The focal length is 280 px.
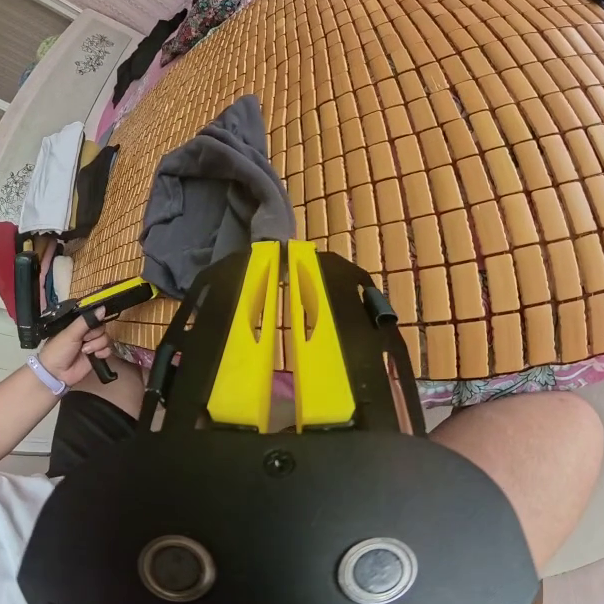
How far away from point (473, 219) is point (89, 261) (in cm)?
82.3

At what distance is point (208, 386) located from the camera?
0.220ft

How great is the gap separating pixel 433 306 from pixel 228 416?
6.29 inches

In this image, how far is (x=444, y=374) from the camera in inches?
6.84

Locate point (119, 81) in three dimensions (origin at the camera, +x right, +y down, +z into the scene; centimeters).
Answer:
(-91.3, -105.8, 91.1)

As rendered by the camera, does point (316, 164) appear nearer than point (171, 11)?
Yes

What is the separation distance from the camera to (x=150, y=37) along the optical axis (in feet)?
2.649

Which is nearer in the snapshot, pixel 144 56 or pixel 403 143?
pixel 403 143

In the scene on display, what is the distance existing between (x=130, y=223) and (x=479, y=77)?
0.588 metres

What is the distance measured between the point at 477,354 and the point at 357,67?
0.291m

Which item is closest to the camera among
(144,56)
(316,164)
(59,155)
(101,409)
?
(316,164)

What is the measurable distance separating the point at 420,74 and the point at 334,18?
205mm

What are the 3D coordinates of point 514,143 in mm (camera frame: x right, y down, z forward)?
(160, -104, 151)

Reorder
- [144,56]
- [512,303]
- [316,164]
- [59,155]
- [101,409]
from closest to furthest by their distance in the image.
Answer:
[512,303] → [316,164] → [101,409] → [59,155] → [144,56]

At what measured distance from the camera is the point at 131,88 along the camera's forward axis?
0.875 meters

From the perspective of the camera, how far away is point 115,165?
65.5 cm

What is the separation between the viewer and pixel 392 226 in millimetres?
201

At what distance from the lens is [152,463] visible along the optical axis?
48 mm

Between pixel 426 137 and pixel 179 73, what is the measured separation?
0.733m

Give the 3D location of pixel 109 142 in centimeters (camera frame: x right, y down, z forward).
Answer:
(-75.8, -59.4, 81.1)

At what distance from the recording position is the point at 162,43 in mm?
792

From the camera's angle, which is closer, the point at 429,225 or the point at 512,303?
the point at 512,303

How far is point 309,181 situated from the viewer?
0.247m
